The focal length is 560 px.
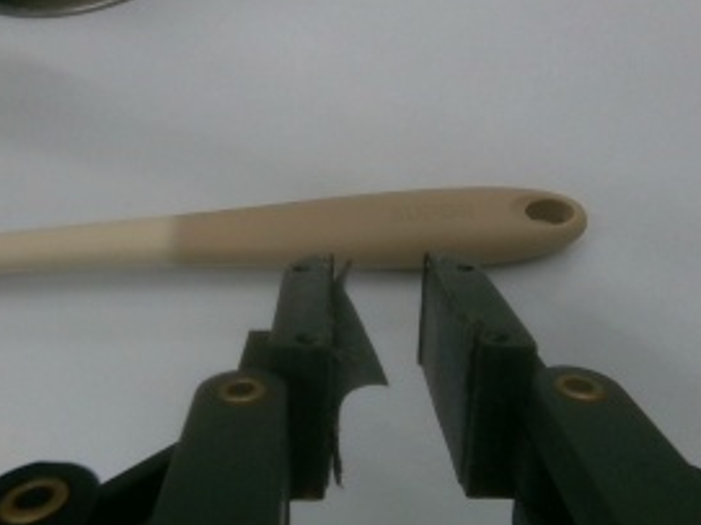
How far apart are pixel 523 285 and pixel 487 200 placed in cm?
2.8

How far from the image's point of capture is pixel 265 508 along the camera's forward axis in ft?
0.171

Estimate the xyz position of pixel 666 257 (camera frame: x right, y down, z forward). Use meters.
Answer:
(0.096, -0.002, 0.174)

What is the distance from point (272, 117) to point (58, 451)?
13.0cm

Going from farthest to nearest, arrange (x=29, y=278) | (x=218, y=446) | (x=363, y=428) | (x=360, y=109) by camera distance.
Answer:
(x=360, y=109), (x=29, y=278), (x=363, y=428), (x=218, y=446)

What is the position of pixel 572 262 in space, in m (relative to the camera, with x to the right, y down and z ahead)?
(0.068, 0.000, 0.175)

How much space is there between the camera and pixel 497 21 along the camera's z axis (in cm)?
22.1

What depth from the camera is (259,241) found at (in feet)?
0.549

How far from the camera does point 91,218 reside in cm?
19.1

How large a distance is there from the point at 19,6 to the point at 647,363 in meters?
0.278

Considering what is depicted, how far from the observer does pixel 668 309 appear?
0.548 ft

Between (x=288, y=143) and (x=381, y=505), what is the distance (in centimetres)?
12.3

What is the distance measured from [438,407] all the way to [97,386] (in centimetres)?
11.7

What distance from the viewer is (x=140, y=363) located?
16.7cm

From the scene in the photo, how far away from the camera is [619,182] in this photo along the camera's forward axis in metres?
0.187

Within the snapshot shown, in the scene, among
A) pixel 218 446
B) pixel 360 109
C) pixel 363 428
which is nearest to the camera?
pixel 218 446

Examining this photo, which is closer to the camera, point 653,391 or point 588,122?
point 653,391

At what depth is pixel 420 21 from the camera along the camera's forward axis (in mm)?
223

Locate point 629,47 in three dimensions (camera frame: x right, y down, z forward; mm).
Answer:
(103, -80, 211)

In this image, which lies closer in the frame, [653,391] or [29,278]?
[653,391]

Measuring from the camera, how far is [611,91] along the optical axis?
0.203 metres

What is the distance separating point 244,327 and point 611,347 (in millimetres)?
107
